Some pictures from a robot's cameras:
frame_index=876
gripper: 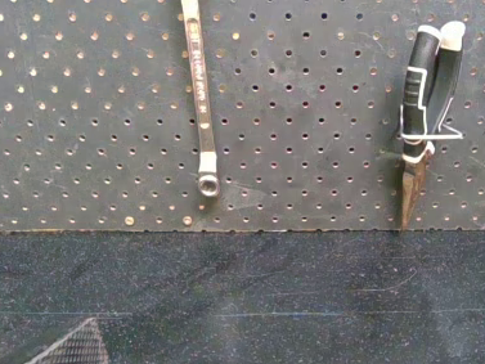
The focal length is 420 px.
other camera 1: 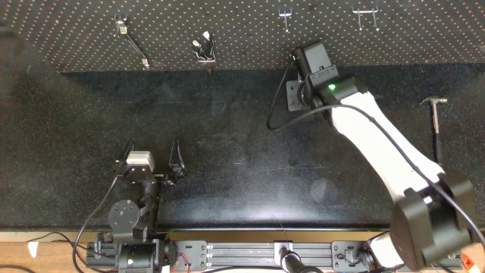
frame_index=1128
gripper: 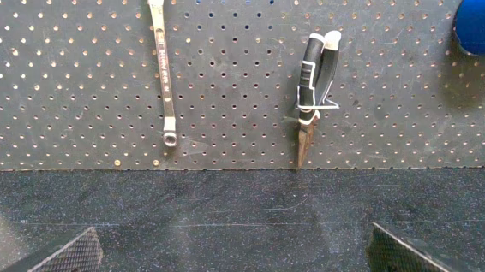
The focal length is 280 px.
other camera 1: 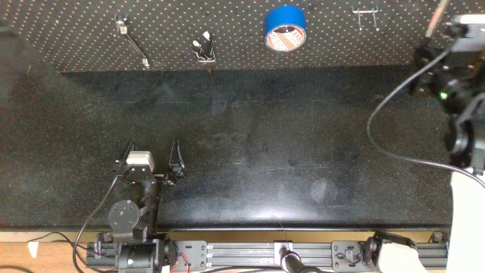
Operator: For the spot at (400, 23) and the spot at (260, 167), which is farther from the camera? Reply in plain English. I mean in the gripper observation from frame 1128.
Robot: I think the spot at (260, 167).
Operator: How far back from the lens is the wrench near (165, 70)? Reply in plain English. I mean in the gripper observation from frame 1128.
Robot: I'd say 0.31m.
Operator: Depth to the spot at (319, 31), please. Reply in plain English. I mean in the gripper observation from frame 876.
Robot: Estimated at 0.30m.
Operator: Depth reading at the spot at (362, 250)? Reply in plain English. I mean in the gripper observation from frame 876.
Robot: I'd say 0.35m.
